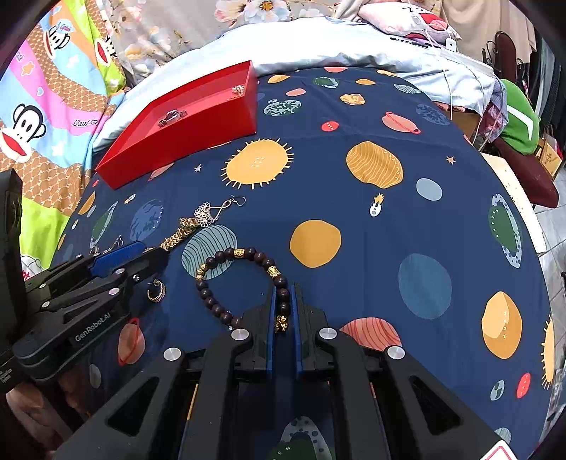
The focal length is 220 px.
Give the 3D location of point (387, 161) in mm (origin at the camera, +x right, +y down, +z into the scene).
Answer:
(91, -68, 170)

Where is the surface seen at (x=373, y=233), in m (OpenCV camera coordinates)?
(0.060, -0.003, 0.139)

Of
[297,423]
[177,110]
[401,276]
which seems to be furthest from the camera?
[177,110]

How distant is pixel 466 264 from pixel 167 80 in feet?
2.709

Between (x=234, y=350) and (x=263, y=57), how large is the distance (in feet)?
1.727

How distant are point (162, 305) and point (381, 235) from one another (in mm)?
167

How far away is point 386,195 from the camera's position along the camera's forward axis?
15.2cm

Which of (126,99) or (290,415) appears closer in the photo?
(290,415)

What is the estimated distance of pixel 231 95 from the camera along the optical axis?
1.079 feet

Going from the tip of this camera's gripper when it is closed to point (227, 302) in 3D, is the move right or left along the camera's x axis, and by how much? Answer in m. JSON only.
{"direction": "left", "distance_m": 0.038}

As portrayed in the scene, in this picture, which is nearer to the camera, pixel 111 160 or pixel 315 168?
pixel 315 168

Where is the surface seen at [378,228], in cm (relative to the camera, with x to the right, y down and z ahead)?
(6.4, -0.6, 13.9)

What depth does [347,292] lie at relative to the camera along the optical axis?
0.123m

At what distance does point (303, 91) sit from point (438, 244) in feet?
0.926

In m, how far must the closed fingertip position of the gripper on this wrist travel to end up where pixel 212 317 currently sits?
0.051

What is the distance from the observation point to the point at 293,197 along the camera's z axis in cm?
16.8

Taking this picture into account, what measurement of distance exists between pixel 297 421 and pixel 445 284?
0.394ft

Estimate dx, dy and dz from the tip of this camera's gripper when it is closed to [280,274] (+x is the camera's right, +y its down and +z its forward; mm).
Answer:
(-3, -15, 5)

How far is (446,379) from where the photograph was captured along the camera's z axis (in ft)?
0.261

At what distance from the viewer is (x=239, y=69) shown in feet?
1.077

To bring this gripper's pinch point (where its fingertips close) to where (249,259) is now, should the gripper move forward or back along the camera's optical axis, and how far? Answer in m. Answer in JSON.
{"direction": "forward", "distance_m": 0.019}

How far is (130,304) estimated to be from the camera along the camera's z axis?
0.491 ft

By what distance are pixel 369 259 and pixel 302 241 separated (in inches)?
1.80

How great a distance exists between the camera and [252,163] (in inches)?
7.88

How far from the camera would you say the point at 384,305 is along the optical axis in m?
0.113

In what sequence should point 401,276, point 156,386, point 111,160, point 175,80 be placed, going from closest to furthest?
point 156,386 < point 401,276 < point 111,160 < point 175,80

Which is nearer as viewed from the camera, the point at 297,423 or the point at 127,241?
the point at 297,423
